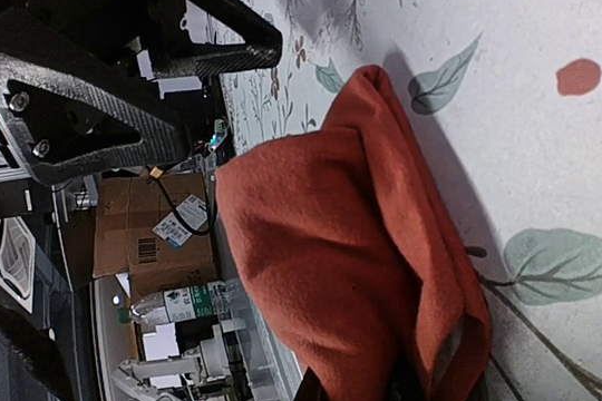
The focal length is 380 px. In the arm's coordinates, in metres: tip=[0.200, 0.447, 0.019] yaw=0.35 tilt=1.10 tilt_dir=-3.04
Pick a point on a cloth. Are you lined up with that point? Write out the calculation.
Cloth: pixel (356, 270)
Spot straight below the gripper: (410, 355)
Error right in the picture ≈ 0.003 m
Error up in the picture ≈ 0.035 m
Picture right, in the arm's axes = (cos(yaw), sin(yaw)) = (cos(0.35), sin(0.35)) = (0.939, 0.343)
Picture up, in the arm's axes = (-sin(yaw), cos(yaw)) = (-0.343, 0.939)
Move = error right × picture right + error up × picture up = 0.003 × (0.939, 0.343) + 0.035 × (-0.343, 0.939) = (-0.009, 0.034) m
Goal = tip + move = (0.200, 0.447) + (-0.009, 0.034) = (0.191, 0.481) m
Distance to move = √((-0.009)² + 0.034²) = 0.035 m
Lined up (within 0.02 m)? 0.035 ≥ 0.02, so no
